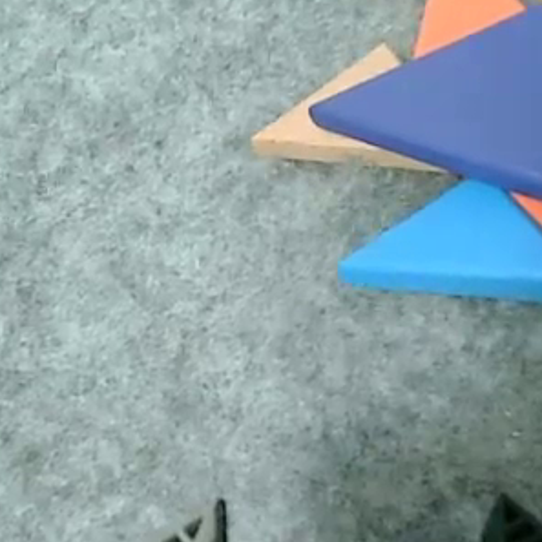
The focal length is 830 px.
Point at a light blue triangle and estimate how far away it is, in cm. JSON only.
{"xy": [473, 243], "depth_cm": 14.2}
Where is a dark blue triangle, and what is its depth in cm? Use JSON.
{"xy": [500, 110], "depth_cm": 14.3}
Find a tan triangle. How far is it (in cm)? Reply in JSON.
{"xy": [291, 137], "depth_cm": 16.1}
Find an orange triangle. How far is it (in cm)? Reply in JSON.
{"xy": [468, 0], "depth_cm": 15.6}
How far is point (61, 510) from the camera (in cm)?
16.2
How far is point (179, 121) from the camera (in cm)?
17.6
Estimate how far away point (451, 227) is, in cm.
14.4
